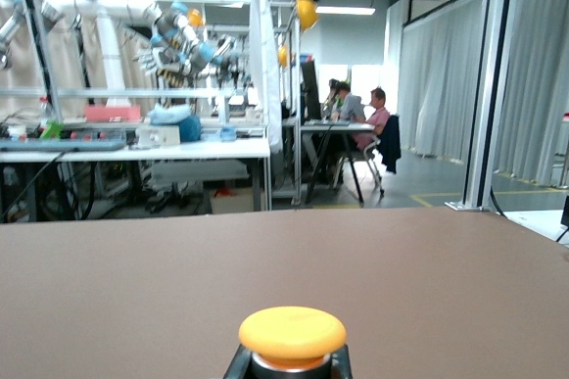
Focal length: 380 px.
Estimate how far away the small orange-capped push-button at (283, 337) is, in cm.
13.0
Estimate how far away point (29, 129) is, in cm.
193.2
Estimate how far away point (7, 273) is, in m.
0.437
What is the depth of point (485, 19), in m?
0.619
